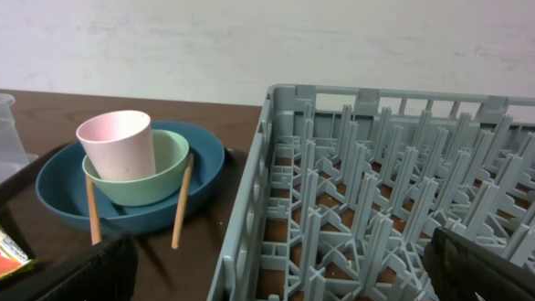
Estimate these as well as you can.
1. what in-plane offset gets the end effector aligned with the snack wrapper in the wrist cam view
Round it.
Approximately 10 inches to the left and 5 inches down.
2. Give me the fingertip distance to the pink cup. Round it.
The fingertips are 13 inches from the pink cup.
3. Teleop check — nudging the hand 7.7 inches forward, would it still be short of the snack wrapper?
Nope.
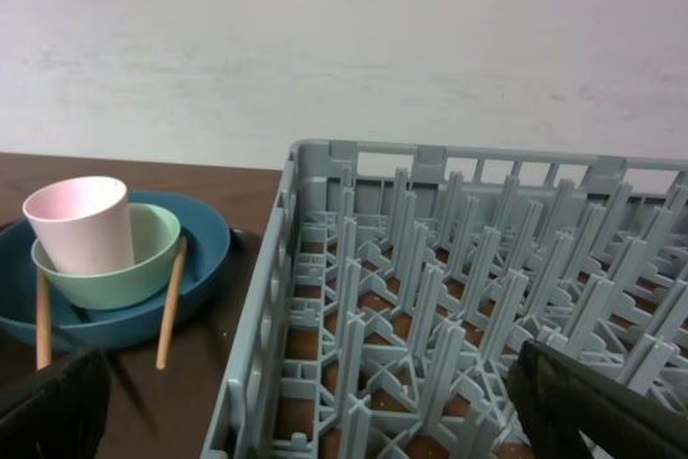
4. Give me the fingertip distance to the pink cup. Round it.
The fingertips are 10 inches from the pink cup.
5. Teleop check — nudging the hand 4.5 inches forward, would it still be short of the dark blue plate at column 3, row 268?
Yep.
